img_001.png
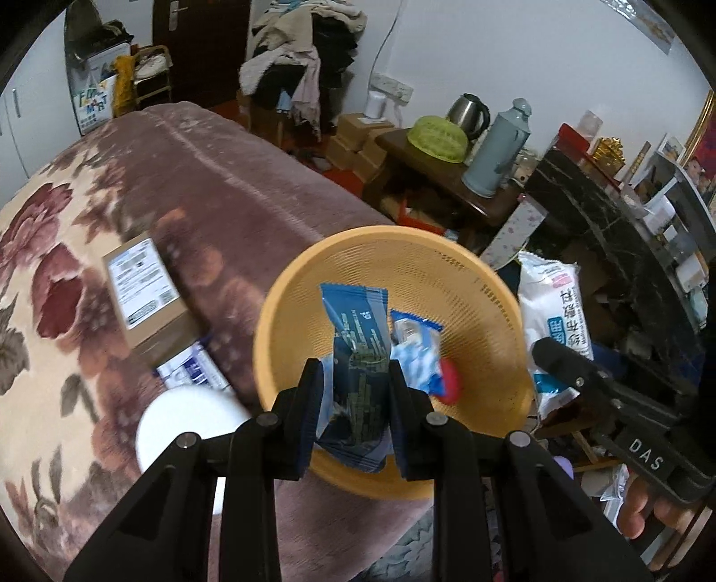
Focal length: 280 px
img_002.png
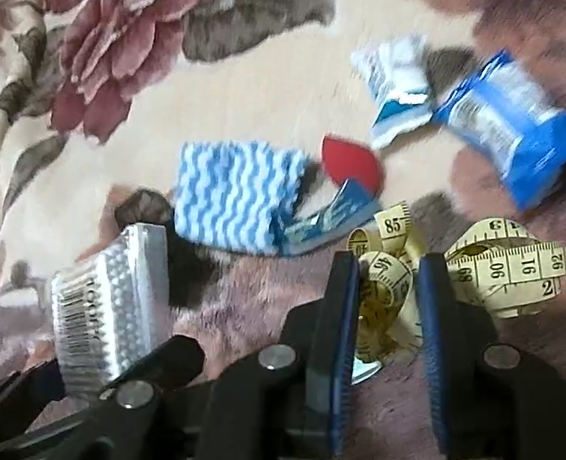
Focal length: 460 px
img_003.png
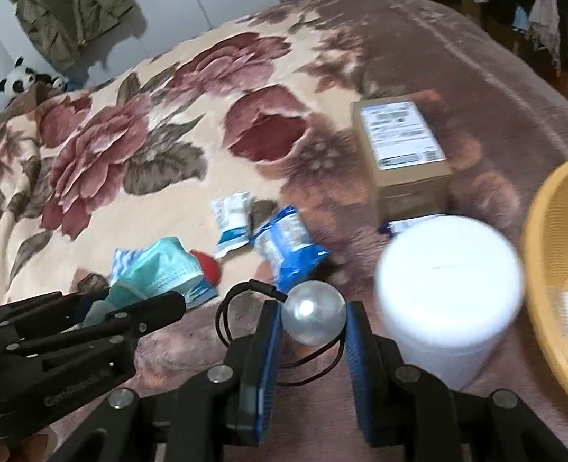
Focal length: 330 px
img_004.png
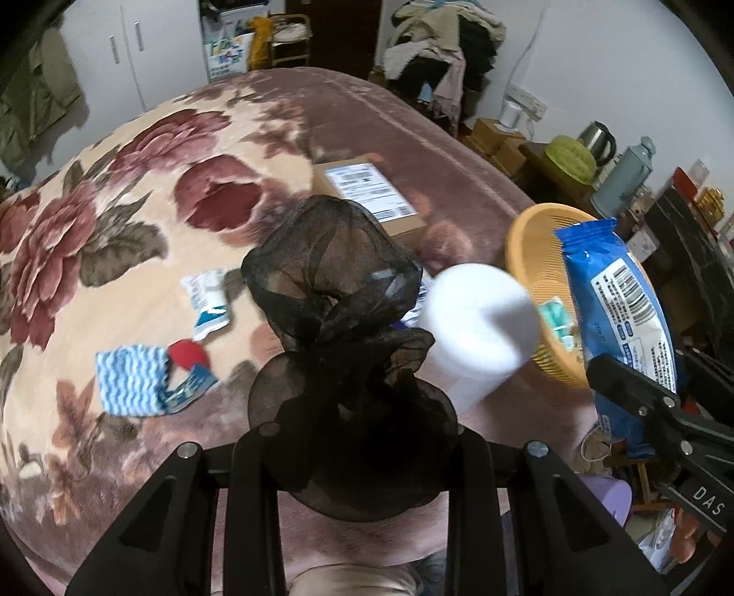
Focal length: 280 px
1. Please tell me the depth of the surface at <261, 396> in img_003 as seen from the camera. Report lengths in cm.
7 cm.
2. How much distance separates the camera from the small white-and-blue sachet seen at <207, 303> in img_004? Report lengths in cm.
30 cm.
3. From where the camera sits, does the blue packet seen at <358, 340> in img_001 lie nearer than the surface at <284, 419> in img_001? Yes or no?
No.
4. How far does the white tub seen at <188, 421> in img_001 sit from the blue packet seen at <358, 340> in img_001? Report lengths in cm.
14 cm.
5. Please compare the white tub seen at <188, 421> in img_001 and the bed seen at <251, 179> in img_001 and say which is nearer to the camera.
The white tub.
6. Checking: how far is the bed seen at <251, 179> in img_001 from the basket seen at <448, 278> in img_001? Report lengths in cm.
38 cm.
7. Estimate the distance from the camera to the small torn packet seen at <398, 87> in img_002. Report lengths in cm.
32 cm.
